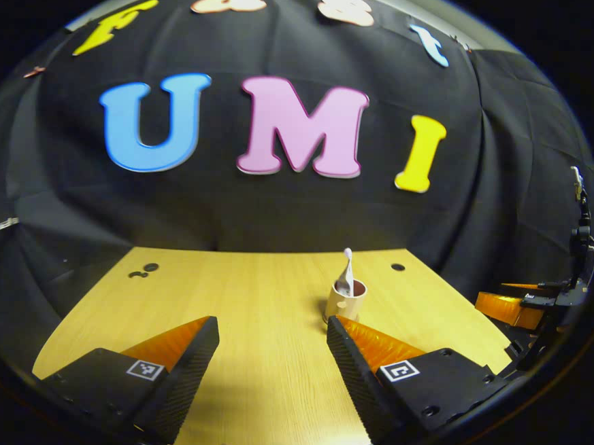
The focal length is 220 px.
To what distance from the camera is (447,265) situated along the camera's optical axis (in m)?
0.834

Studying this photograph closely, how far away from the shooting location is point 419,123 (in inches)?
22.37

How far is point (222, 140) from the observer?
19.93 inches

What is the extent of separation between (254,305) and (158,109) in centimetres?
63.0

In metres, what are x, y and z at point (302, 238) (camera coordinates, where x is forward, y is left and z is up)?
(0.720, -0.019, -0.061)

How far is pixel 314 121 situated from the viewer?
1.737ft

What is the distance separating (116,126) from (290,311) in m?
0.735

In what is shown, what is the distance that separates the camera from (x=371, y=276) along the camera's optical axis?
64.1 centimetres

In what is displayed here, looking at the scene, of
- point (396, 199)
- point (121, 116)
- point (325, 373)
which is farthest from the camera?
point (396, 199)

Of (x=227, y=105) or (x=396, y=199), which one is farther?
(x=396, y=199)

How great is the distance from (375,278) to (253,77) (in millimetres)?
741

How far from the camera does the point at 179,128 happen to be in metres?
0.455

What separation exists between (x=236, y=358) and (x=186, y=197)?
1.631 ft

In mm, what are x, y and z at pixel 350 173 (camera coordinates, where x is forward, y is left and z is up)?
(623, -163, 165)

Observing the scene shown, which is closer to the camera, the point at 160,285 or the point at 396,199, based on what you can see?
the point at 160,285

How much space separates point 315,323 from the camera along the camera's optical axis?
1.454 ft

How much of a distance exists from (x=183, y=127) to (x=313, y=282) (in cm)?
60.2

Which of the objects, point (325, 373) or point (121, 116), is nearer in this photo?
point (325, 373)

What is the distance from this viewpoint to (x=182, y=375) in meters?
0.064

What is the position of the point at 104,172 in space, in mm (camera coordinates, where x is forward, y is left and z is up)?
(447, 571, 174)

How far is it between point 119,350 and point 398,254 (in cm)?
94.6

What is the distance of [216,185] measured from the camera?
1.871 ft

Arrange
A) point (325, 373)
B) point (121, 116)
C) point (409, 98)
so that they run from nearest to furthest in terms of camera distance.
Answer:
point (325, 373) → point (121, 116) → point (409, 98)
